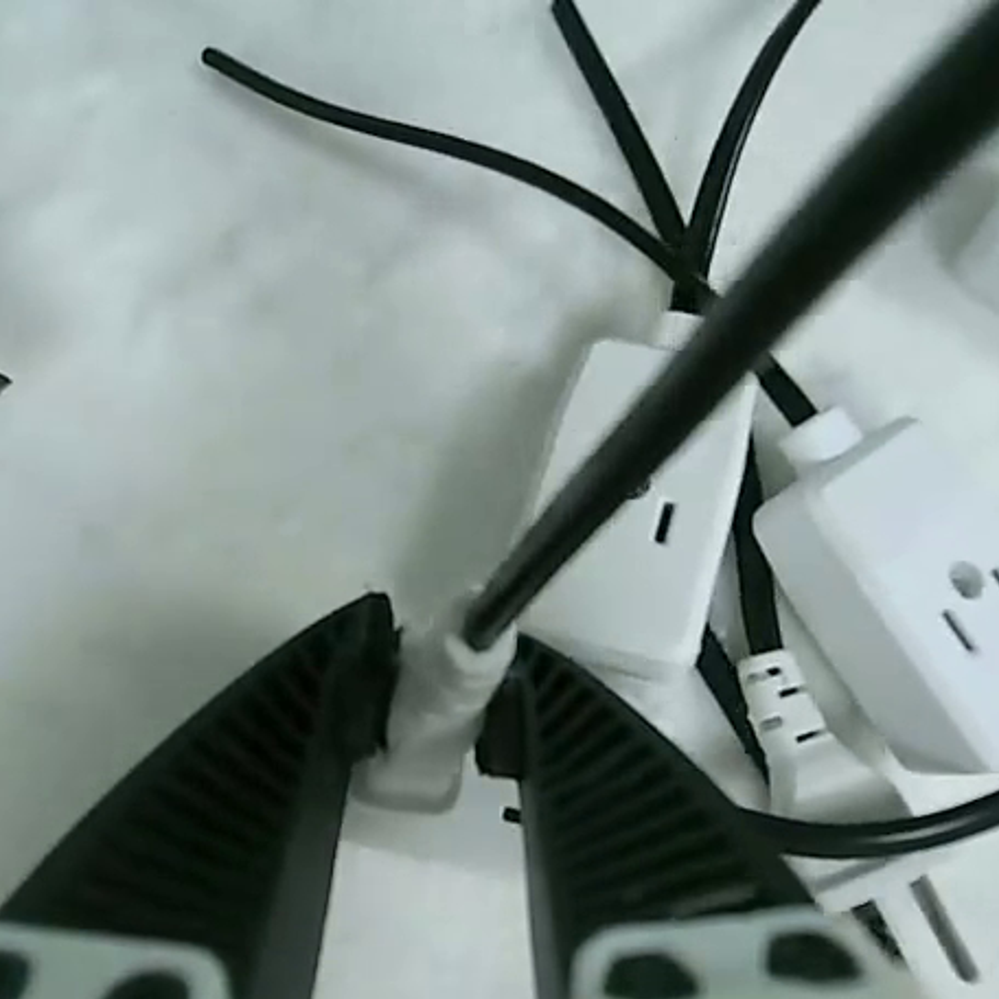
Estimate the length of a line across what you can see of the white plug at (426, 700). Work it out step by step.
True size ≈ 1.2 cm
Edge pixels: (395, 690), (482, 719)
Apparent size = √((482 - 395)² + (719 - 690)²) = 92 px
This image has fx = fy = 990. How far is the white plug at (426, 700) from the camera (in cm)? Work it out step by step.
Distance from the camera = focal length · true size / apparent size = 990 · 1.2 / 92 = 12.9 cm
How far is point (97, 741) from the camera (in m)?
0.15
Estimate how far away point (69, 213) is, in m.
0.17
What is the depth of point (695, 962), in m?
0.08
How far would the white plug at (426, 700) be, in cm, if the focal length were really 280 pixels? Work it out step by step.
Distance from the camera = focal length · true size / apparent size = 280 · 1.2 / 92 = 3.7 cm
